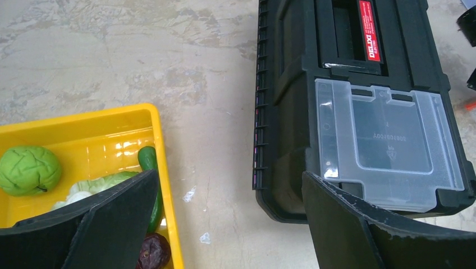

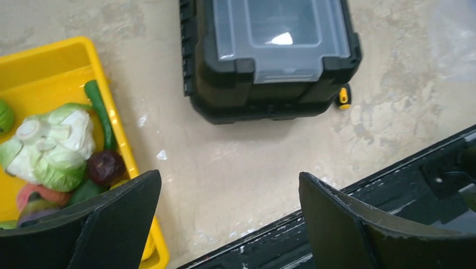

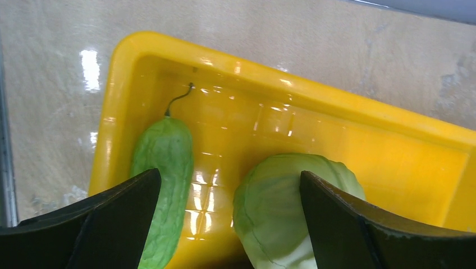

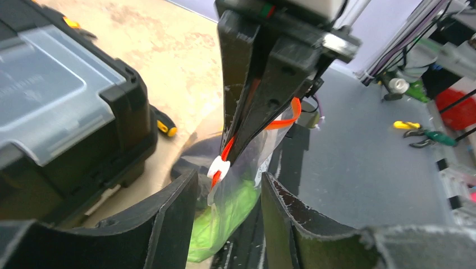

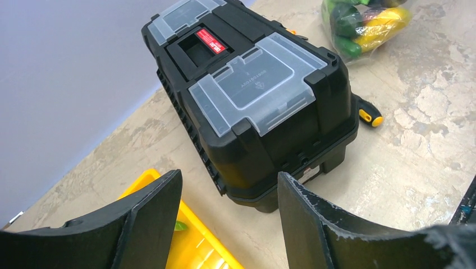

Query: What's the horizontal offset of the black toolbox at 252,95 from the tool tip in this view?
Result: 2.0 centimetres to the right
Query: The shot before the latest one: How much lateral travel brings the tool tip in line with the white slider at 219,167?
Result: 1.0 centimetres to the left
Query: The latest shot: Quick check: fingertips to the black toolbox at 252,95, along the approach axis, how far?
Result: 13.0 centimetres
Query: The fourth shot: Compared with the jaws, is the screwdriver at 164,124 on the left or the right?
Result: Left
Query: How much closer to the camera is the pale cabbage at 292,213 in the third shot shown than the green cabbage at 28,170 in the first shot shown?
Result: 16.8 centimetres
